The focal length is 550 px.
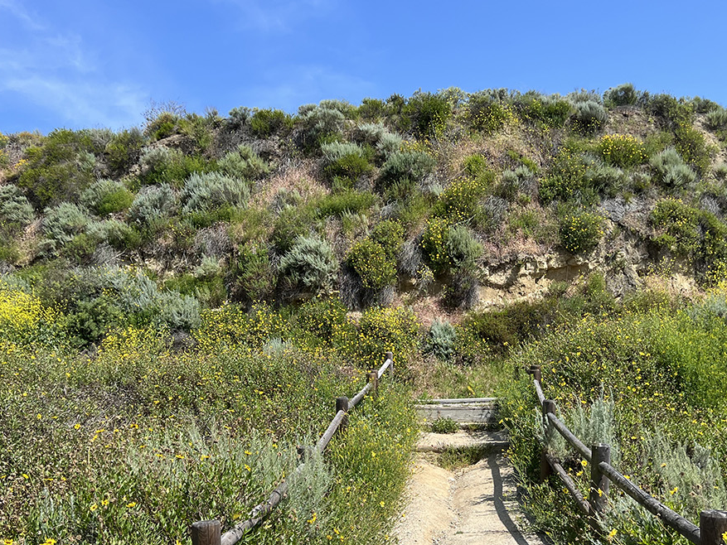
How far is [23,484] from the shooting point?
12.6ft

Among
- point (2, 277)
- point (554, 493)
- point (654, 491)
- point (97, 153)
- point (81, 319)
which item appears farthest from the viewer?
point (97, 153)

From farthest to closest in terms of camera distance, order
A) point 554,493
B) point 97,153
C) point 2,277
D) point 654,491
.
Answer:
point 97,153 → point 2,277 → point 554,493 → point 654,491

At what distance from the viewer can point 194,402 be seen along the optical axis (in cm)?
792

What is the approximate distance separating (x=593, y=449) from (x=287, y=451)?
286 cm

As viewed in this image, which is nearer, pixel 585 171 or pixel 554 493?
pixel 554 493

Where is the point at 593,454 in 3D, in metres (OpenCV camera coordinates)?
(2.16, 1.71, 5.00)

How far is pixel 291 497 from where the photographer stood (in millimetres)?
4189

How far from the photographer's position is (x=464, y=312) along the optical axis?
50.9 feet

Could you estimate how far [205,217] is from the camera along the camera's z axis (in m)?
18.4

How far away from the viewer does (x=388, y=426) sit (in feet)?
26.9

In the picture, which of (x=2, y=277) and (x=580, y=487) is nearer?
(x=580, y=487)

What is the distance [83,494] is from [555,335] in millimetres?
9620

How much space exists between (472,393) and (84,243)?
1356 centimetres

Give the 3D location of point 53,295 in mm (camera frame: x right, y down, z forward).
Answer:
(-8134, 631, 14686)

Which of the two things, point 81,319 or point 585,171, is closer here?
point 81,319

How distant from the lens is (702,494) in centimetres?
398

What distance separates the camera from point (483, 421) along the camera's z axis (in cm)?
1026

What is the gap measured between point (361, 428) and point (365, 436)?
31 centimetres

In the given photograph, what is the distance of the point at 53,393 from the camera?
22.7 ft

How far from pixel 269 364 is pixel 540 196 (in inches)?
463

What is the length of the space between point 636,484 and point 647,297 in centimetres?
1149

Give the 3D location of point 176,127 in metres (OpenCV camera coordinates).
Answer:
(-7.62, -5.84, 23.21)
